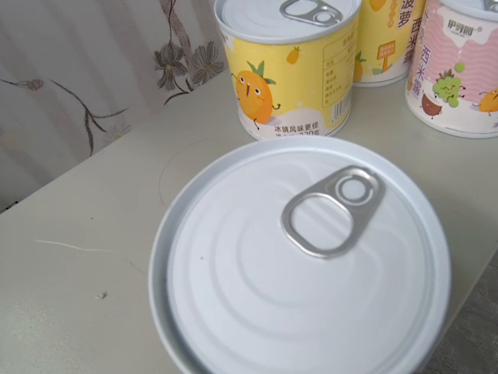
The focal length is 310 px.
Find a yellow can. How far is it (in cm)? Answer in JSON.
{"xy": [288, 10], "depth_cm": 15.9}
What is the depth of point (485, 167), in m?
0.169
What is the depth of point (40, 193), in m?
0.183
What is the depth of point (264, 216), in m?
0.096
